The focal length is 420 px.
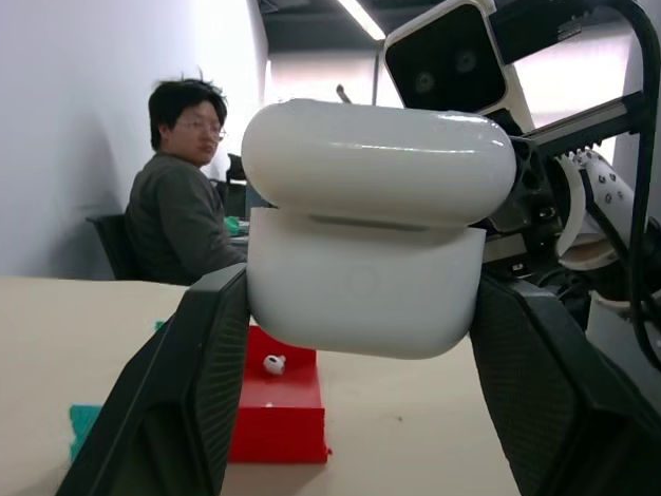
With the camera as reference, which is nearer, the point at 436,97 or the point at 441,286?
the point at 441,286

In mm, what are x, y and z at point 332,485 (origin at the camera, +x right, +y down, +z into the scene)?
(1, 137, 238)

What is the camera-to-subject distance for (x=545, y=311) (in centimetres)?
7.2

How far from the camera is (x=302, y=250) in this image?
8.6 cm

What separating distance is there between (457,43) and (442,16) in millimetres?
12

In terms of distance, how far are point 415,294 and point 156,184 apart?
1093mm

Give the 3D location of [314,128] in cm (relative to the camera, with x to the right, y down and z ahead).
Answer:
(-0.3, -2.2, 7.5)

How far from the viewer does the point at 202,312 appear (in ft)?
0.243

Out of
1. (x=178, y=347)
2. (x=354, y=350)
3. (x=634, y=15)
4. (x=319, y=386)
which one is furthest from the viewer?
(x=319, y=386)

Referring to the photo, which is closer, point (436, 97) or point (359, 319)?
point (359, 319)

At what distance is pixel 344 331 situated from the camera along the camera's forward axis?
88 millimetres

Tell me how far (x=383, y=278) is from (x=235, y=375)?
1.38 inches

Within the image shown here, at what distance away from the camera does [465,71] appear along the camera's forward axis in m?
0.169

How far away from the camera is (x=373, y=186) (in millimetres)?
76

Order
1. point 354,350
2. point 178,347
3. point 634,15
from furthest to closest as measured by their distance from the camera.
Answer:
point 634,15, point 354,350, point 178,347

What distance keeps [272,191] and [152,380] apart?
38 mm

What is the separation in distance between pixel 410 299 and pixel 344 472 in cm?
20.9

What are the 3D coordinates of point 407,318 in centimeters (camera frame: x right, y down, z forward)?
(1.6, 1.4, 8.6)

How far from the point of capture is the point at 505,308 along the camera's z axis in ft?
0.263

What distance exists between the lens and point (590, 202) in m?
0.225

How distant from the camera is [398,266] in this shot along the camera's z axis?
0.085m

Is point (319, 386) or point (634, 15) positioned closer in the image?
point (634, 15)

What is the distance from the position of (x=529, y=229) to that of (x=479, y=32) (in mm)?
79
